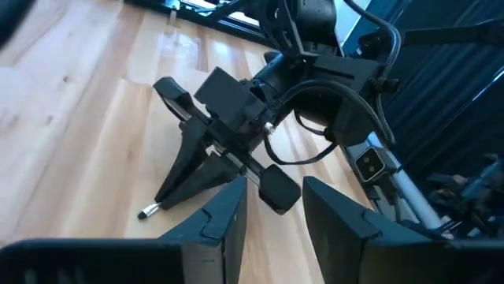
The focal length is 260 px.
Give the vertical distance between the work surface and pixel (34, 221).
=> Its height is 0.0 centimetres.
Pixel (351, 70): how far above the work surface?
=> It's 17.1 centimetres up.
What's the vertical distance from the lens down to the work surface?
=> The camera is at 23.1 centimetres.
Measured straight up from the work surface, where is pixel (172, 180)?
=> Its height is 2.9 centimetres.
